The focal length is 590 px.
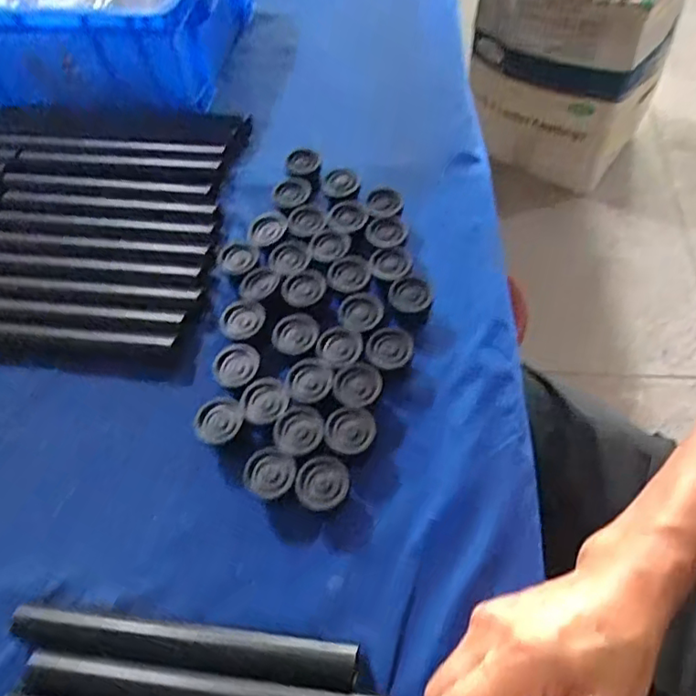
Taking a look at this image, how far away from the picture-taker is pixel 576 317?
125.1cm

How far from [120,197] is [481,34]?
84.2 cm

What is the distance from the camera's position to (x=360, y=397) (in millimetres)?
424

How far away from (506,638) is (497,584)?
4.01 inches

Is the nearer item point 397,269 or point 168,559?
point 168,559

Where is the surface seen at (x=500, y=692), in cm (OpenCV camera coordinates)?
(7.0, 15.9, 26.9)

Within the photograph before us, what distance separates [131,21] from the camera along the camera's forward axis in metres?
0.54

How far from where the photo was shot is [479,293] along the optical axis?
1.587 feet

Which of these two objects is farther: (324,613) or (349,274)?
(349,274)

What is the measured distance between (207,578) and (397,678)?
0.464 ft

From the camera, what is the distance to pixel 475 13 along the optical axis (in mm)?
1016

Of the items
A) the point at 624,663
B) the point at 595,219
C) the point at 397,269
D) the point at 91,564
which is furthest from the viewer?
the point at 595,219

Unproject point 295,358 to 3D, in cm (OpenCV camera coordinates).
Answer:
(-4.0, 0.8, 44.3)

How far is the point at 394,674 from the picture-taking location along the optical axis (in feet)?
1.16

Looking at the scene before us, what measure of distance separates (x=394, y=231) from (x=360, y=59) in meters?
0.41

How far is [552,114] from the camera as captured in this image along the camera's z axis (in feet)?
4.09

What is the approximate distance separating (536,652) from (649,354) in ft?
3.64

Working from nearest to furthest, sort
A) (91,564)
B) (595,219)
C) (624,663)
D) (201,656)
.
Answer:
(624,663), (201,656), (91,564), (595,219)

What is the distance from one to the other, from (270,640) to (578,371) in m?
1.01

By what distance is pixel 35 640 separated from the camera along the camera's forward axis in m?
0.36

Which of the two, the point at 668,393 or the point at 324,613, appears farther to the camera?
the point at 668,393

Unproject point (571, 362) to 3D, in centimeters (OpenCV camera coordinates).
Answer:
(46.4, 2.9, 121.7)

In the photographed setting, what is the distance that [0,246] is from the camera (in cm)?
54.3
